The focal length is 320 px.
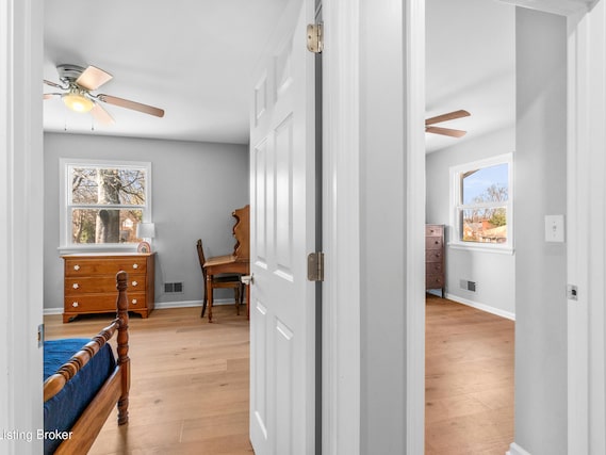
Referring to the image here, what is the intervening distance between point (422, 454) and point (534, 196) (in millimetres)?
1268

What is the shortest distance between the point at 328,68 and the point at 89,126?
172 inches

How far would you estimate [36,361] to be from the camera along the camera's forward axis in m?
0.79

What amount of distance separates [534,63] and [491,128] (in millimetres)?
3211

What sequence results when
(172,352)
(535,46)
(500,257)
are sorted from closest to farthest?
(535,46) → (172,352) → (500,257)

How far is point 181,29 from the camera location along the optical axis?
222 cm

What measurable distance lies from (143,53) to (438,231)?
475cm

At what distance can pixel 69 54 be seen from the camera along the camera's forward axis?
2.46 metres

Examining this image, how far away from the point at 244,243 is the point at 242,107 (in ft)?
5.56

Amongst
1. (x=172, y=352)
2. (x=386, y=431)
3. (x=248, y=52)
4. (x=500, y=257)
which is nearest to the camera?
(x=386, y=431)

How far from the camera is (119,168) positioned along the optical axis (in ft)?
15.4

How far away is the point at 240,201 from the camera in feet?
17.0

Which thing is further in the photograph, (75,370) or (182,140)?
(182,140)

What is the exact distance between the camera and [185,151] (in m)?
4.95

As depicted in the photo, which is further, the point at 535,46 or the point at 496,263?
the point at 496,263

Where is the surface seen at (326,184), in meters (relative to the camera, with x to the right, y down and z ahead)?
(0.07, -0.14, 1.05)

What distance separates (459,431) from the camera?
1.98m

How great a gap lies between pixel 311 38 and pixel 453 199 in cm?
487

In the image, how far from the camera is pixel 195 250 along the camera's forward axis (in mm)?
4979

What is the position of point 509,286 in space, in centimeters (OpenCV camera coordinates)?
(268, 76, 428)

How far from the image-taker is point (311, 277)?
108cm

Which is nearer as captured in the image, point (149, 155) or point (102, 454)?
point (102, 454)

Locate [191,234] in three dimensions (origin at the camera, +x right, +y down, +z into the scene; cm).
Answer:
(-174, 11, 498)
